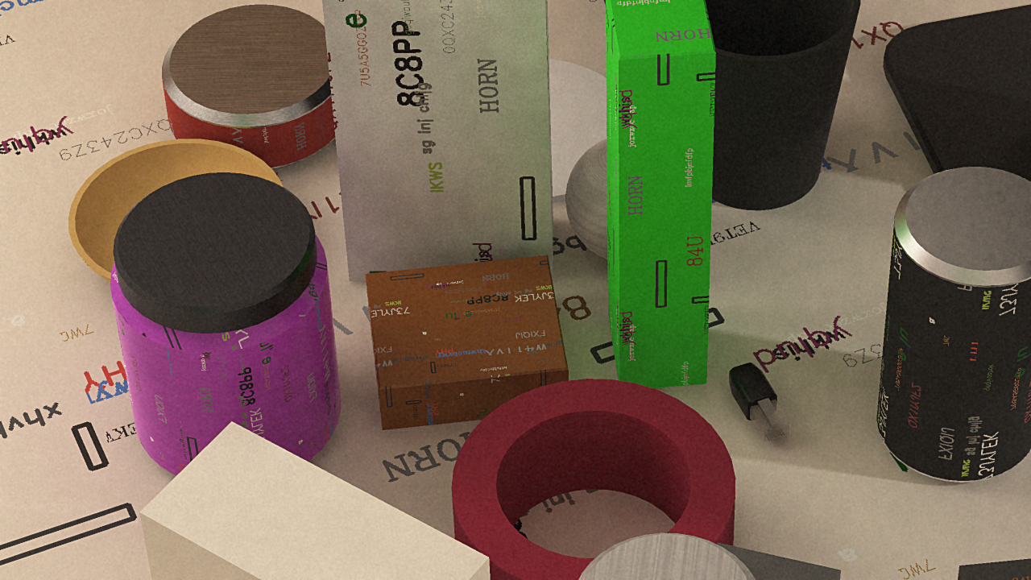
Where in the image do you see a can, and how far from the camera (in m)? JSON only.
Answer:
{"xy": [959, 326], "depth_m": 1.125}

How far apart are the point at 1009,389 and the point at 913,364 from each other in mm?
39

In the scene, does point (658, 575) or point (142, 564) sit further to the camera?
point (142, 564)

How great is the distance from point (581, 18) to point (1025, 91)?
0.710ft

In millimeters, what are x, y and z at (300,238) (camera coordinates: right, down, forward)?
(-85, -20, 1153)

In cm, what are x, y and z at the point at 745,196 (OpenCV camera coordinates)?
(10.3, -4.2, 130.3)

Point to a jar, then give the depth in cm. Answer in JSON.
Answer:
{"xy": [225, 317], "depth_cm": 113.0}

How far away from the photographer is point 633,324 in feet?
3.955

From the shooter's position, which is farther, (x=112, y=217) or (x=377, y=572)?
(x=112, y=217)

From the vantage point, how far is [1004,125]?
1.330 m

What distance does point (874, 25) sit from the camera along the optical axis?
4.584 feet

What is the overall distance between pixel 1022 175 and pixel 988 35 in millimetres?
97

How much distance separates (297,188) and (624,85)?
26.0 cm

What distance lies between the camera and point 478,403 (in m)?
1.217

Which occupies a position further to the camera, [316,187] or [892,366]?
[316,187]

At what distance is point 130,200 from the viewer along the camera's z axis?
131.4 cm

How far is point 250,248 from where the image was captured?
1.150 meters

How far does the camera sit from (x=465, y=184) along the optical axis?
124.2cm

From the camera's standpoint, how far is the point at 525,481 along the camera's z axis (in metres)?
1.175
